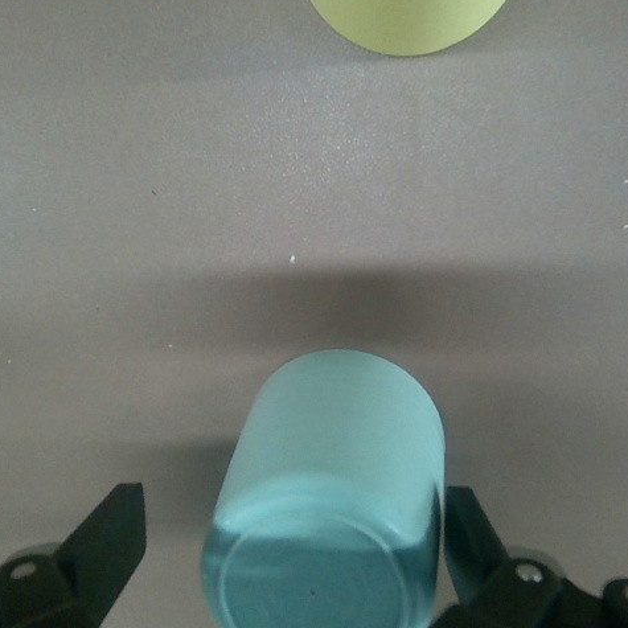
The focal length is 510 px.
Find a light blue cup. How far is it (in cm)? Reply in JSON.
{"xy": [323, 541], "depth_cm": 12.0}
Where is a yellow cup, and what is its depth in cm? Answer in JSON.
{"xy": [388, 23], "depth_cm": 15.8}
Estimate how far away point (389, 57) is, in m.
0.172
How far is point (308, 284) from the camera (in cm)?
18.7
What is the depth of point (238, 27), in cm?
17.5
